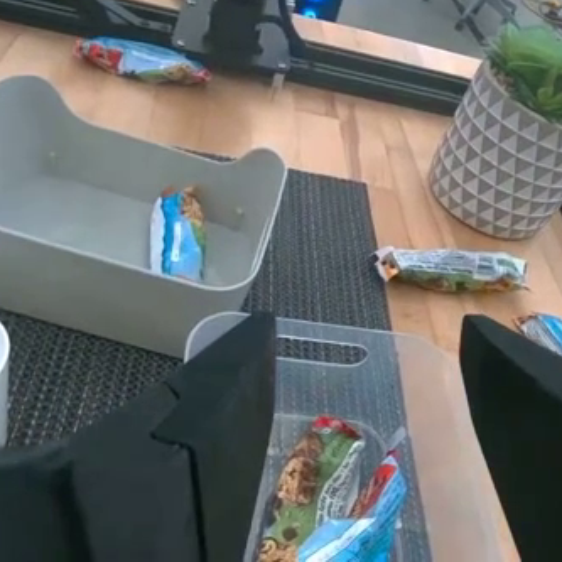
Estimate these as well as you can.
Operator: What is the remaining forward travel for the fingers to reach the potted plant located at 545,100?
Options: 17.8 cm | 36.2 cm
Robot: 36.2 cm
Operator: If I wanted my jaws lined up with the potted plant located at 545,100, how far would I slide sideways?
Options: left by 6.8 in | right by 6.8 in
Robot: right by 6.8 in
